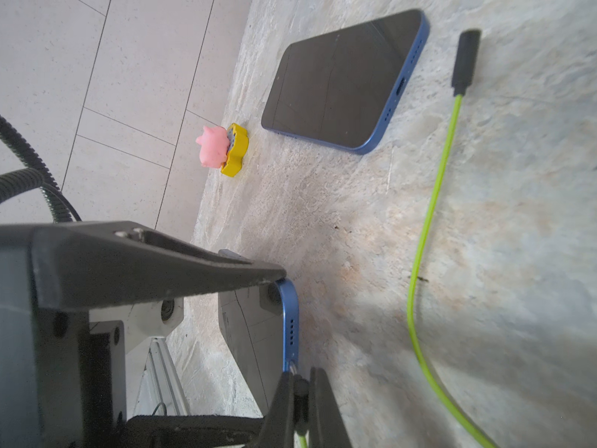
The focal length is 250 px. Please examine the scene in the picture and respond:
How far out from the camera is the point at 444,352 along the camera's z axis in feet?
0.304

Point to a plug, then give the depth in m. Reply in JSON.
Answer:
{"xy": [302, 391], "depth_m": 0.079}

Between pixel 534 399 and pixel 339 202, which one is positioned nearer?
pixel 534 399

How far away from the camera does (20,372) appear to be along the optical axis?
0.234 ft

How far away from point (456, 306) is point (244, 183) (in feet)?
0.753

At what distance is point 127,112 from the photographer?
1.298ft

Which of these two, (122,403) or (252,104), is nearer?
(122,403)

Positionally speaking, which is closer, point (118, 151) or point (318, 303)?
point (318, 303)

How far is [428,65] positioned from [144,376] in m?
0.561

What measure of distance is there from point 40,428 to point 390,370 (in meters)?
0.123

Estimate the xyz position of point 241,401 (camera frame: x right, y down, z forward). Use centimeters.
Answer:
(-4.4, 13.0, 19.0)

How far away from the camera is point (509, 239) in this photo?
0.282ft

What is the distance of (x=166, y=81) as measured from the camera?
0.421 m

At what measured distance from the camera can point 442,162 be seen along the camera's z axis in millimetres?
102

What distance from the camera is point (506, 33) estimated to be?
10.4 cm

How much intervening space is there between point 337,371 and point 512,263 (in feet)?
0.297

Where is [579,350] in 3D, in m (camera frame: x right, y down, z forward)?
(0.079, 0.033, 0.068)

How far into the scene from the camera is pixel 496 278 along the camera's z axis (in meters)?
0.086
